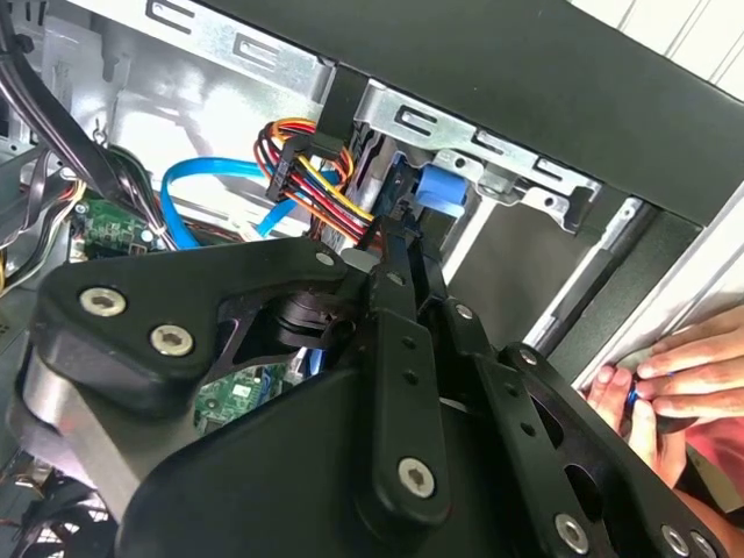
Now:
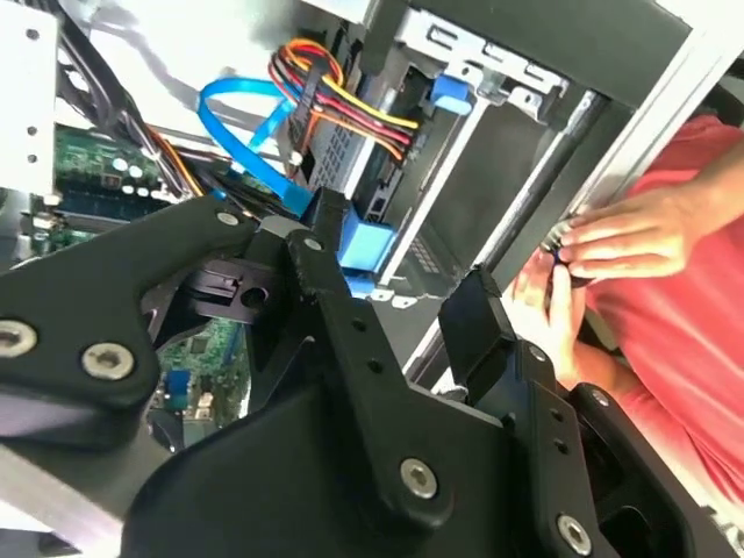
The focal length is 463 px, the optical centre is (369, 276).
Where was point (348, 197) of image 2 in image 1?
hidden
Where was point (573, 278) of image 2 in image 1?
[661, 417]
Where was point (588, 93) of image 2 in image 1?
[631, 200]
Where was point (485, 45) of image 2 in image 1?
[476, 133]
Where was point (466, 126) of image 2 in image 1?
[469, 229]
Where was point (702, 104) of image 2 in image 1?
out of view
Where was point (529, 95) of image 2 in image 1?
[551, 198]
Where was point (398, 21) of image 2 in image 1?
[358, 99]
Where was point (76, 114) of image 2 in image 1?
hidden
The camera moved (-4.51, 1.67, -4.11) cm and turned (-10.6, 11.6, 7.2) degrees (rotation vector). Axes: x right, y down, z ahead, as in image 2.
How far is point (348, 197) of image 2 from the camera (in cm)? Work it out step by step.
In image 1: hidden, so can't triangulate
Depth by eye: about 21.8 cm
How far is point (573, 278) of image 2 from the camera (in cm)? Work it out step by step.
In image 1: (661, 417)
Lens distortion: small
Corrected for the turn = (661, 417) rotated by (10.6, -11.6, -7.2) degrees = (545, 291)
Parallax in x = 545 - 573 = -28 px
Pixels from centre = 545 - 369 = 176 px
Depth = (focal length * move right - pixels from centre * move ahead) / parallax = (463 * (-4.51) - 176 * (-4.11)) / (-28) = (-2088.13 - (-723.36)) / (-28) = -1364.77 / (-28) = 48.7 cm
